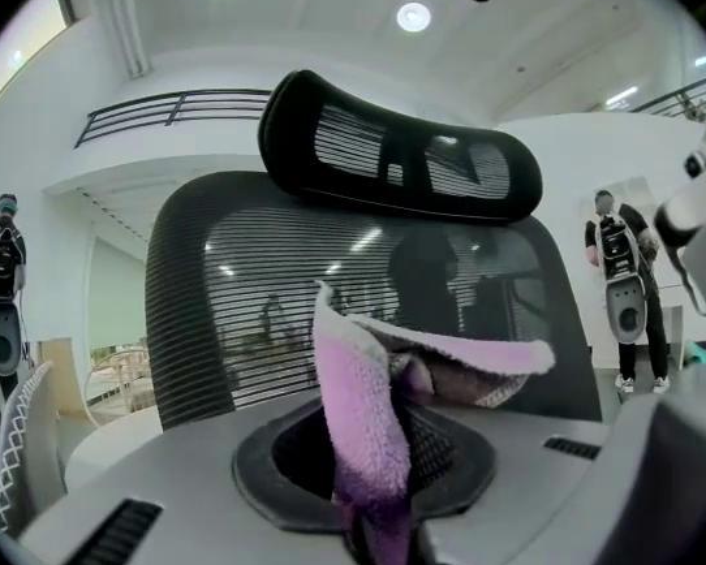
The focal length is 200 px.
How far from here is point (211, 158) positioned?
4.234 ft

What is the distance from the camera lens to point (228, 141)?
1308mm

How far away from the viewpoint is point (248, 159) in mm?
1426

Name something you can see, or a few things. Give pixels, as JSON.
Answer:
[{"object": "cloth", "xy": [360, 397]}, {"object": "mesh", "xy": [239, 306]}, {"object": "headrest", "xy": [401, 150]}]

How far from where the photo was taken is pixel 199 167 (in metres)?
1.358
